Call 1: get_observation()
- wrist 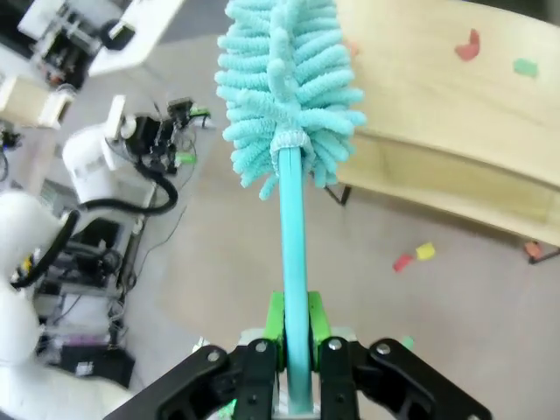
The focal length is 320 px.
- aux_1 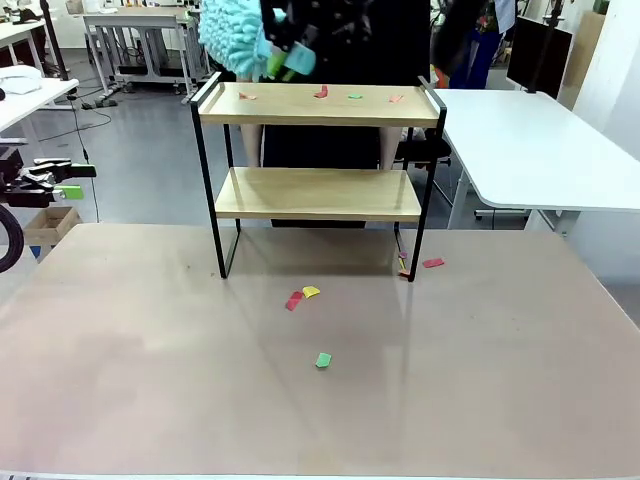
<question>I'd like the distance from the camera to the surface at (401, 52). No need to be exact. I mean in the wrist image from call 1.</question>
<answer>275 mm</answer>
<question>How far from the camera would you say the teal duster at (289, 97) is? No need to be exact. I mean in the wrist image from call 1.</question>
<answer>125 mm</answer>
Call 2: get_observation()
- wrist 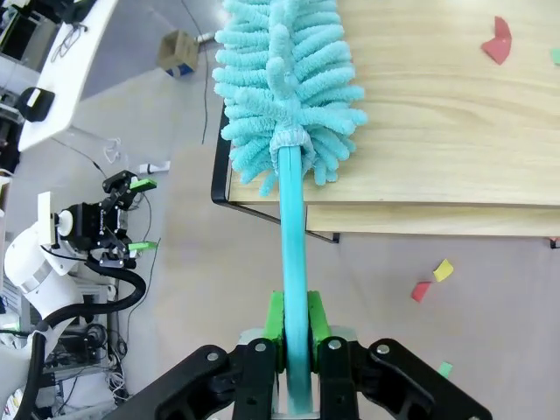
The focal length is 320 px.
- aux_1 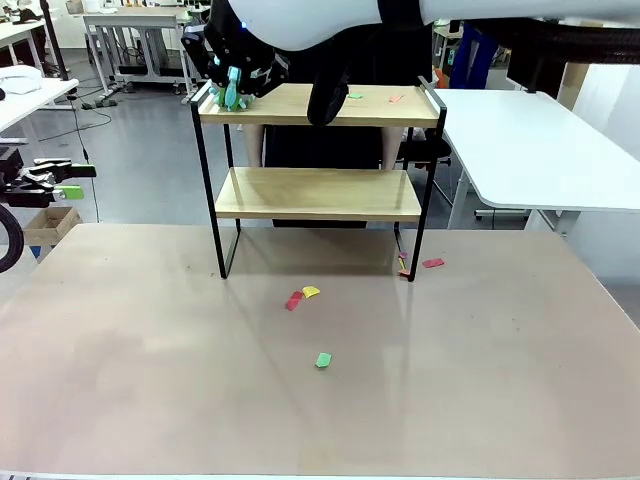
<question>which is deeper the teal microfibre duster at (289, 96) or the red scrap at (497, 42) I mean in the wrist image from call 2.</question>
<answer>the red scrap</answer>
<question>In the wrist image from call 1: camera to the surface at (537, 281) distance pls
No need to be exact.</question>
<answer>396 mm</answer>
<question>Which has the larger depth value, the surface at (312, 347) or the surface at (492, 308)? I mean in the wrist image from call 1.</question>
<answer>the surface at (492, 308)</answer>
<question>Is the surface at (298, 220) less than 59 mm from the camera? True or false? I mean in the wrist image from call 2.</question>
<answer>false</answer>
